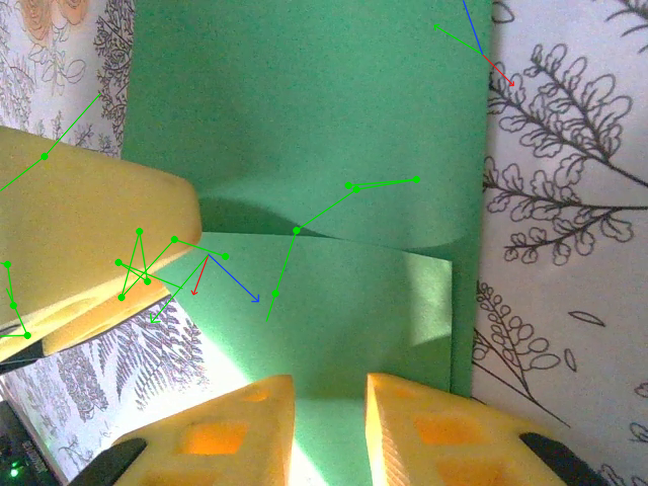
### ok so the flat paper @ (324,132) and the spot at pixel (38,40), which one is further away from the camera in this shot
I'd go with the spot at pixel (38,40).

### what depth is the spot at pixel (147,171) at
The camera is 7.8 centimetres from the spot at pixel (147,171).

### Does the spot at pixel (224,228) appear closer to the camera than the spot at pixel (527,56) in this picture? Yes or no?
no

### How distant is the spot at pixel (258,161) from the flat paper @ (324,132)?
The distance is about 2.1 centimetres.

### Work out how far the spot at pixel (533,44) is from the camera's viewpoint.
Looks like 6.1 centimetres.

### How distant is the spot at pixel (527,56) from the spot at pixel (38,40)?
It comes to 21.4 centimetres.

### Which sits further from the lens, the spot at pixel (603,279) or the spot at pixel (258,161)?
The spot at pixel (258,161) is further.

